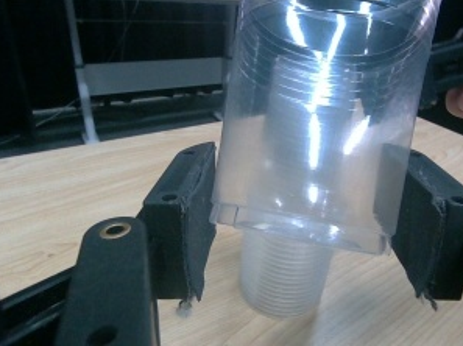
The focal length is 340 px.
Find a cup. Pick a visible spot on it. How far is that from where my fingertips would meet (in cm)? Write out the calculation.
Where the fingertips would meet: at (295, 181), depth ≈ 11.4 cm
Cup: at (326, 105), depth ≈ 7.1 cm
Ahead = object depth - fingertip depth = 7.1 - 11.4 = -4.3 cm
Right of the fingertips ≈ 0.3 cm
Down from the fingertips ≈ -1.9 cm
Total distance = √(ahead² + right² + down²) = √((-4.3)² + 0.3² + (-1.9)²) = 4.7 cm
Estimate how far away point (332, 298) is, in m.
0.278
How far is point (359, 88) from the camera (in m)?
0.070
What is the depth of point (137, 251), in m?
0.063
